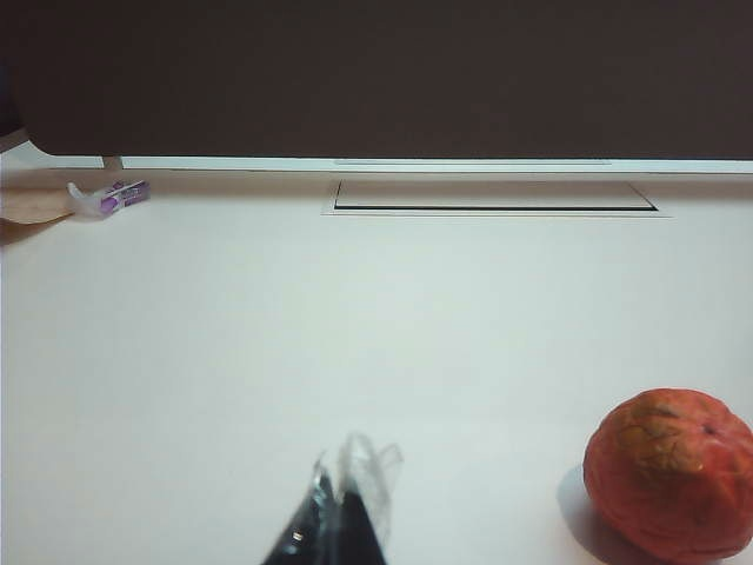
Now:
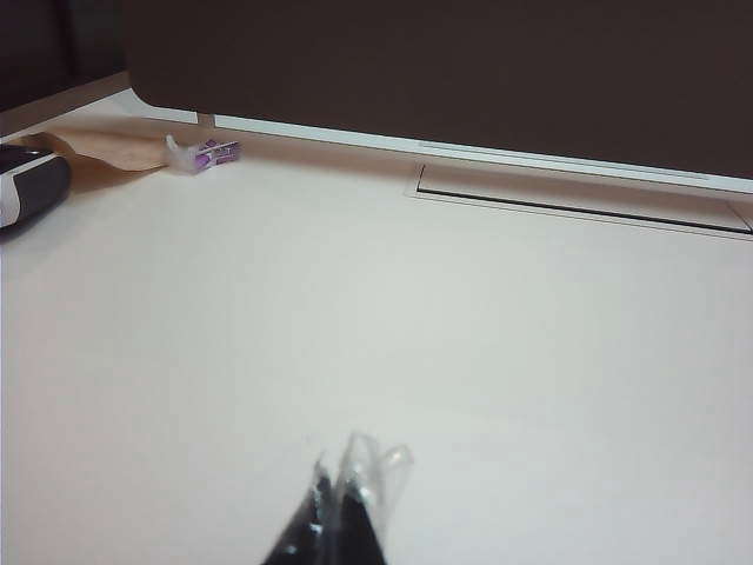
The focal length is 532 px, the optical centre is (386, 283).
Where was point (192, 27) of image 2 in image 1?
[85, 71]
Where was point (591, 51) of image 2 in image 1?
[484, 55]
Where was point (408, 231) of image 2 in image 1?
[330, 248]
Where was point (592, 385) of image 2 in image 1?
[518, 374]
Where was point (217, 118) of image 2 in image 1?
[124, 159]
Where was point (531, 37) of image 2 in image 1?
[426, 47]
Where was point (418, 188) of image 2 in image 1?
[336, 206]
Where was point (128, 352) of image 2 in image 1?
[38, 413]
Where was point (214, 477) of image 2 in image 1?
[137, 530]
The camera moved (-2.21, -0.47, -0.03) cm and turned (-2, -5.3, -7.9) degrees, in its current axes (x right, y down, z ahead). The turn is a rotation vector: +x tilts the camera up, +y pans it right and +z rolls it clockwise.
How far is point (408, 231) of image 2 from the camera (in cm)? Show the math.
In image 1: (330, 248)
Lens distortion: small
Corrected for the turn = (330, 248) rotated by (2, 5.3, 7.9) degrees = (386, 226)
Shift in x = 386 − 408 = -22 px
Pixels from centre = 386 − 386 = 0 px
Depth = (focal length × move right − pixels from centre × move ahead) / shift = (532 × (-2.21) − 0 × (-0.03)) / (-22) = (-1175.72 − 0) / (-22) = -1175.72 / (-22) = 53.4 cm
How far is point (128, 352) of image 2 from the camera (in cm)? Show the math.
In image 1: (38, 413)
Lens distortion: small
Corrected for the turn = (38, 413) rotated by (2, 5.3, 7.9) degrees = (94, 344)
Shift in x = 94 − 128 = -34 px
Pixels from centre = 94 − 386 = -292 px
Depth = (focal length × move right − pixels from centre × move ahead) / shift = (532 × (-2.21) − (-292) × (-0.03)) / (-34) = (-1175.72 − 8.76) / (-34) = -1184.48 / (-34) = 34.8 cm
